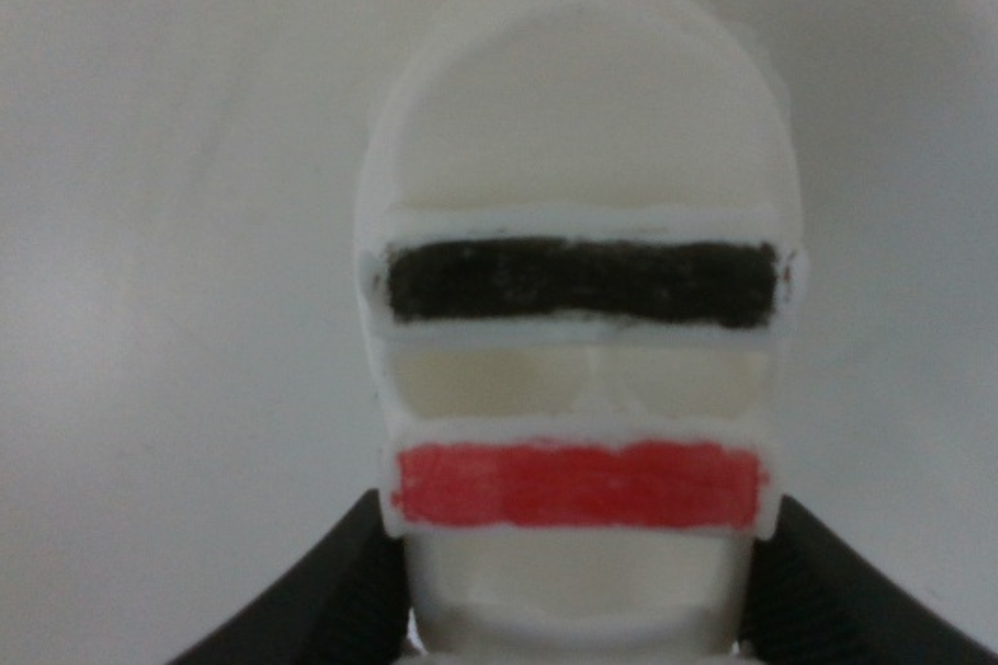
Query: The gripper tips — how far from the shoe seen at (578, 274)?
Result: about 0.051 m
